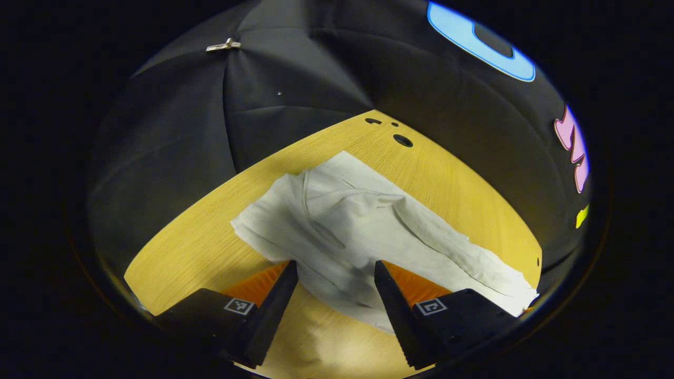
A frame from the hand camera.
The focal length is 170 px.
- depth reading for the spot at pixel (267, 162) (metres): 0.230
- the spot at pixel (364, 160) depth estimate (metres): 0.289
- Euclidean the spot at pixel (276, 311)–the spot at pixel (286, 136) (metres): 0.556
